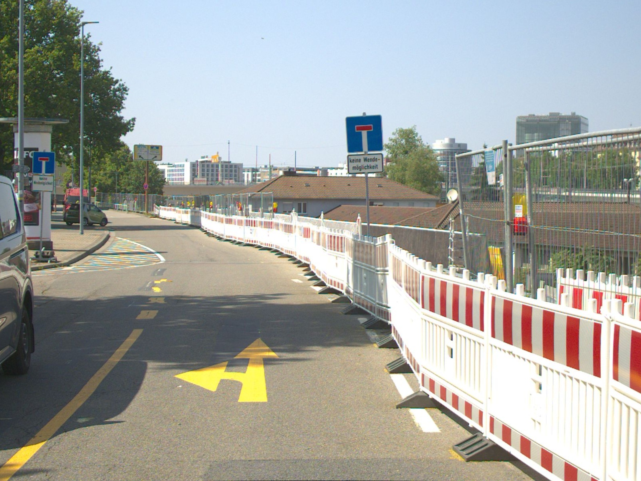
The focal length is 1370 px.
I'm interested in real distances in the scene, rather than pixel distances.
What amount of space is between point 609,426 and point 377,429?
3415 millimetres

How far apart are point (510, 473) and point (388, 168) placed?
14.6 m

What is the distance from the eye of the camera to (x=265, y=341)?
15.6 meters

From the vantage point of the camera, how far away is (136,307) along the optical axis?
20893 mm

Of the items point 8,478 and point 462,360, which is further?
point 462,360

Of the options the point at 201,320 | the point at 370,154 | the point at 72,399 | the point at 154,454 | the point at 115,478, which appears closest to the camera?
the point at 115,478

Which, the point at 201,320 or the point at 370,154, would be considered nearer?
the point at 201,320

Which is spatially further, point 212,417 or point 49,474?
point 212,417

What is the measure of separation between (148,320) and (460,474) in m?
11.1

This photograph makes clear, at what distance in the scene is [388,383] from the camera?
12.0 meters

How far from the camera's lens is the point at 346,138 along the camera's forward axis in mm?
22462

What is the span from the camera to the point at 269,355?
565 inches

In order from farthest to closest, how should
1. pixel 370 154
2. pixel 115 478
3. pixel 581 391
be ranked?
pixel 370 154 > pixel 115 478 > pixel 581 391

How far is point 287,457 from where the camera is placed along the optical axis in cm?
865

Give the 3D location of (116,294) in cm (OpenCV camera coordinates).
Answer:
(-354, 93, 2378)

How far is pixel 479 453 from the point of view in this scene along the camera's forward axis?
843cm

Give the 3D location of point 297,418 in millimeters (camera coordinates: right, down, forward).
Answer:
(-173, 1330, 10355)

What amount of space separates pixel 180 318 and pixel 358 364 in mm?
5600

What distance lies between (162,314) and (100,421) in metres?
9.19

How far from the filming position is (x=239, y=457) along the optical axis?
860 centimetres

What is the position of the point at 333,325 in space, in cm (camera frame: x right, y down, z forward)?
(17, 108, 1752)

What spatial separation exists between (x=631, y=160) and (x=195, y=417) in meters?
4.02

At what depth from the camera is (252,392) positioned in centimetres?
1148
